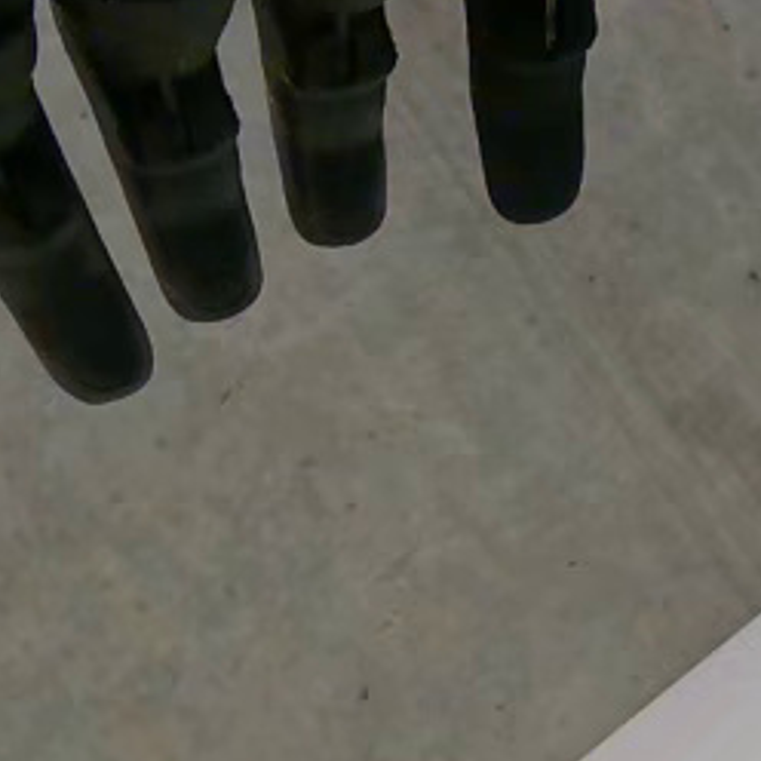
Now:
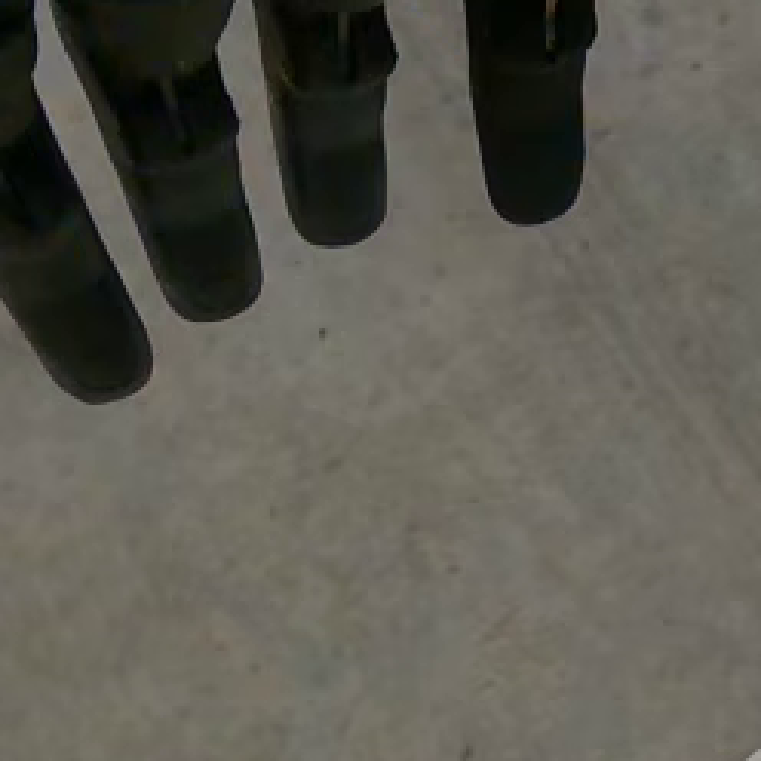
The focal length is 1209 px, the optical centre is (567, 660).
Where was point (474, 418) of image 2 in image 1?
[371, 351]
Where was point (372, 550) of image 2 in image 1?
[266, 485]
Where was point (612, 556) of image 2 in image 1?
[514, 495]
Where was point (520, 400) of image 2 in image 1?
[419, 333]
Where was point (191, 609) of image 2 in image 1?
[75, 543]
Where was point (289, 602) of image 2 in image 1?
[179, 538]
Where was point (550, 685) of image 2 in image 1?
[450, 626]
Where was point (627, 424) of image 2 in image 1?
[530, 361]
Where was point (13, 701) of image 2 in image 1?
out of view
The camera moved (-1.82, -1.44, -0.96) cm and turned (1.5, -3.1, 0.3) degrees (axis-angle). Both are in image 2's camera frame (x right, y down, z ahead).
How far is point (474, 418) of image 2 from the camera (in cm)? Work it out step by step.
Same point in image 1: (371, 351)
Lens distortion: small
Without the rotation = (371, 351) rotated by (-1.5, 3.1, -0.3) degrees = (437, 387)
Disparity in x = 437 - 474 = -37 px
Pixels from centre = 437 - 567 = -130 px
Depth = (focal length * move right - pixels from centre * move ahead) / disparity = (1209 * (-1.82) - (-130) * (-0.96)) / (-37) = (-2200.38 - 124.8) / (-37) = -2325.18 / (-37) = 62.8 cm
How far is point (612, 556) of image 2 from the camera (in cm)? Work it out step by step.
Same point in image 1: (514, 495)
Lens distortion: small
Without the rotation = (514, 495) rotated by (-1.5, 3.1, -0.3) degrees = (579, 527)
Disparity in x = 579 - 612 = -33 px
Pixels from centre = 579 - 567 = 12 px
Depth = (focal length * move right - pixels from centre * move ahead) / disparity = (1209 * (-1.82) - 12 * (-0.96)) / (-33) = (-2200.38 - (-11.52)) / (-33) = -2188.86 / (-33) = 66.3 cm
